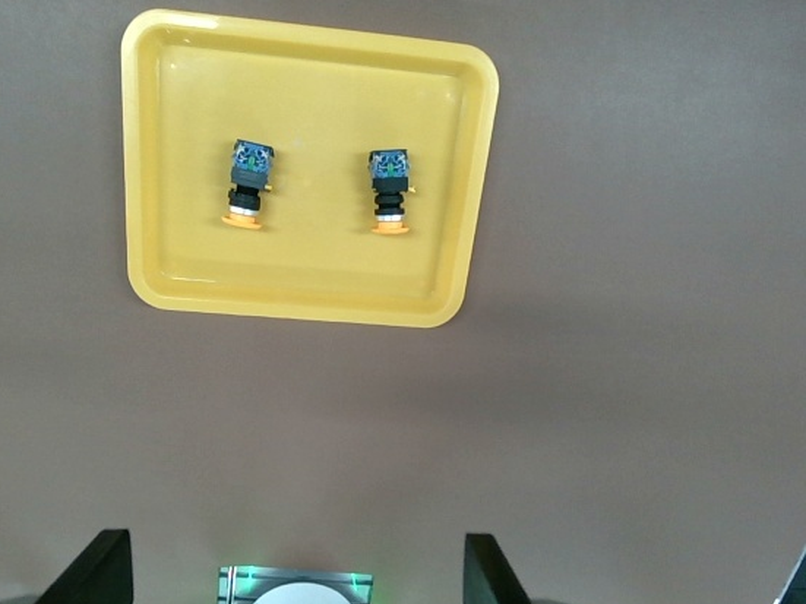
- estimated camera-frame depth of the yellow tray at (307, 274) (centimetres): 58.4
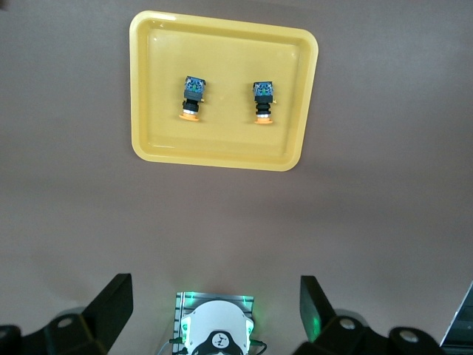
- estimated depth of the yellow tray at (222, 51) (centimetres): 52.8
